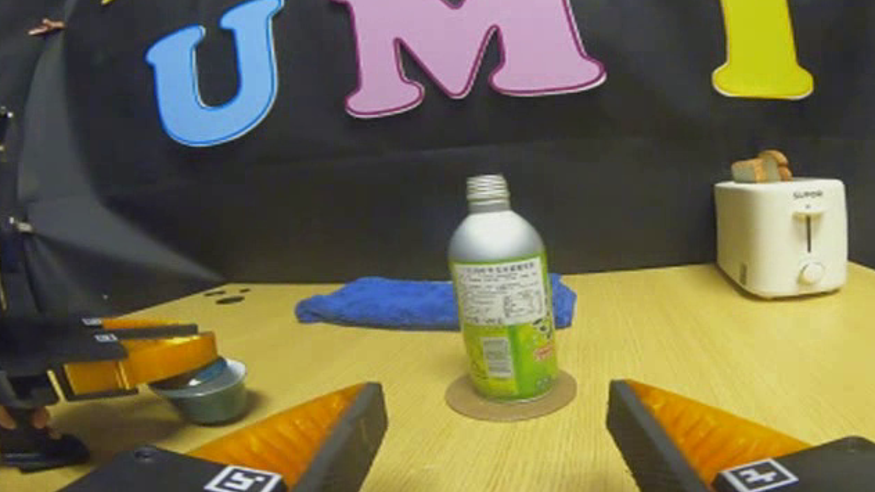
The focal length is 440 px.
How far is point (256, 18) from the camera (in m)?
0.546
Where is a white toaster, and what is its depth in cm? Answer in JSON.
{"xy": [781, 219], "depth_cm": 39.0}
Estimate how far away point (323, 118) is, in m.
0.606
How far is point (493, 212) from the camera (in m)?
0.263
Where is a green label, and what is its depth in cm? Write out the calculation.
Pixel: (504, 288)
Edge pixels: (463, 334), (552, 324)
Apparent span = √((552 - 463)² + (334 - 324)²) = 90 px
Actual span ≈ 5.7 cm
Distance from the camera = focal length × actual span / apparent span = 440 × 5.7 / 90 = 27.9 cm
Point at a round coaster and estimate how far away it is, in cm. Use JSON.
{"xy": [472, 406], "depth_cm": 28.6}
